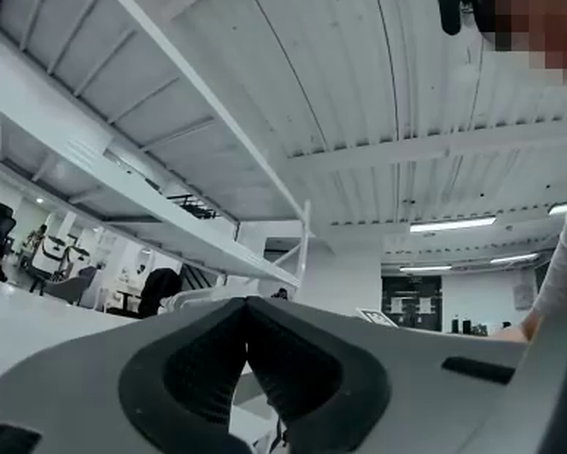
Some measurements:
**Question:** Depth to pixel (276, 51), please.
**Answer:** 4.4 ft.

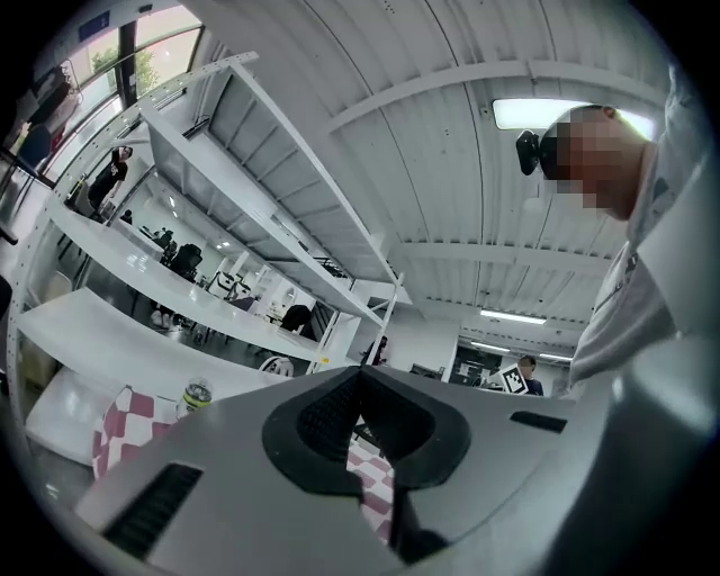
**Question:** Depth to pixel (410, 369), please.
**Answer:** 14.4 ft.

